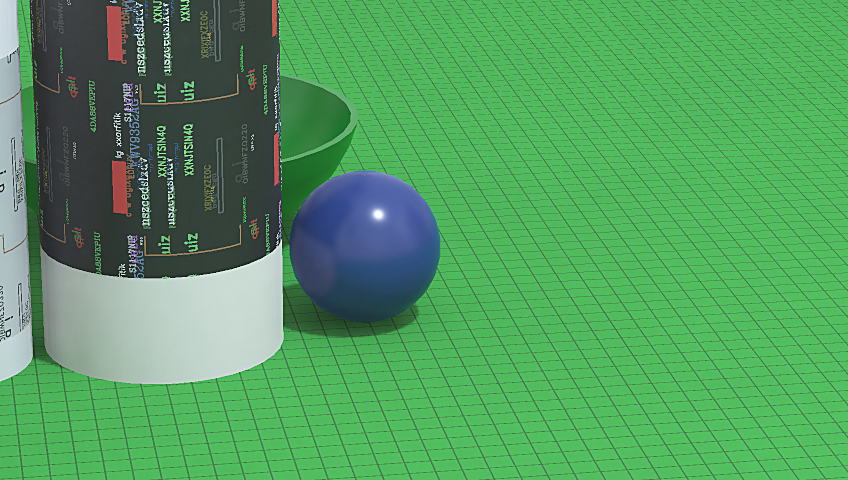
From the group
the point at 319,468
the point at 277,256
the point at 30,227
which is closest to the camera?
the point at 319,468

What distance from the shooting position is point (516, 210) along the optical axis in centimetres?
119.3

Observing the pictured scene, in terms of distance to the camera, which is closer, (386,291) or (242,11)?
(242,11)

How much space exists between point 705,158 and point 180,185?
0.345 meters

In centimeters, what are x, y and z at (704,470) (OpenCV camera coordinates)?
(9.3, 7.6, 94.3)

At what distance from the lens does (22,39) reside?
56.79 inches

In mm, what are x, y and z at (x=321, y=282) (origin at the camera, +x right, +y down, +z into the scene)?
(-38, 16, 1045)

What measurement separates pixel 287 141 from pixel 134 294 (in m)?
0.219

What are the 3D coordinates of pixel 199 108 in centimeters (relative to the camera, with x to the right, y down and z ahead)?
(-7.7, -4.5, 98.1)

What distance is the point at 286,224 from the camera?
1.175 meters

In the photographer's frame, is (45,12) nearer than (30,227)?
Yes

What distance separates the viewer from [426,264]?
3.444 feet

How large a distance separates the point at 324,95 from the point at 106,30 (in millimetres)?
236

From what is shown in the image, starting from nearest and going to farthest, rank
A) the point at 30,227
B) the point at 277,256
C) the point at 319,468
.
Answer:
the point at 319,468 → the point at 277,256 → the point at 30,227

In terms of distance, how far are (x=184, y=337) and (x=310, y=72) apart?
15.73 inches

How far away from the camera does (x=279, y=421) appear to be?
3.215 feet

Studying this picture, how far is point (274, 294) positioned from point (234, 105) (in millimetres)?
80

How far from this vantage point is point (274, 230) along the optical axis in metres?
1.025

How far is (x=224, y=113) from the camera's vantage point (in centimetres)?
98.7

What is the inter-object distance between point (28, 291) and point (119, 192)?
61 millimetres

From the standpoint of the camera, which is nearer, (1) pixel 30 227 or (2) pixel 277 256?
(2) pixel 277 256

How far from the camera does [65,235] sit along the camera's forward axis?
100.6 cm

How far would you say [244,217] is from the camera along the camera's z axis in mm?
1005
